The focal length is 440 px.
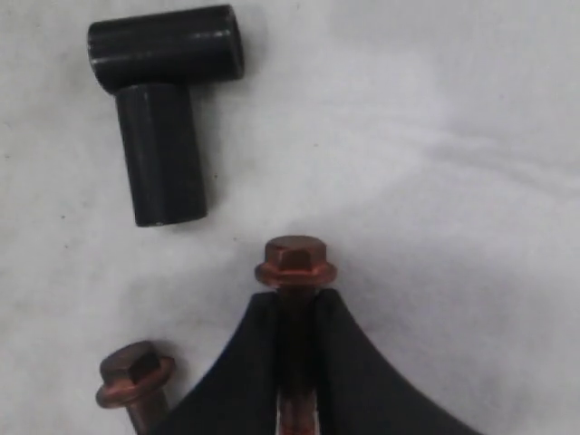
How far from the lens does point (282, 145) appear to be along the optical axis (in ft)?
0.367

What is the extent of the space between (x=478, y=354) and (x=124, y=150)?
10.2cm

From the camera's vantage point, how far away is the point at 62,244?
0.116m

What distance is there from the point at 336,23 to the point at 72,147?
73mm

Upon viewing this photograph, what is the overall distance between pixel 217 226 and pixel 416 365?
0.063 m

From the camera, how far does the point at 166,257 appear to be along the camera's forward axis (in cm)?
11.6

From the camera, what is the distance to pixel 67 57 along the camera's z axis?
111 millimetres

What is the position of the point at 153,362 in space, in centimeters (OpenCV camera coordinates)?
(-3.5, 4.0, 11.0)

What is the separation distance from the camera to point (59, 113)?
4.43 inches

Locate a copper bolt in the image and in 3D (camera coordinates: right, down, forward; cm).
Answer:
[296,265], at (0.1, 1.5, 10.3)

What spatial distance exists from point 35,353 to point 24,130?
0.059 metres

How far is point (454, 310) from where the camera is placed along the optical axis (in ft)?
0.376

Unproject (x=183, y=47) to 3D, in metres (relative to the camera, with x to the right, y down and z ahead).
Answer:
(-0.024, -0.033, 0.098)

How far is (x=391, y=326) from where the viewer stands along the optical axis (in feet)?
0.379

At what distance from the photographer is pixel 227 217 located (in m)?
0.114
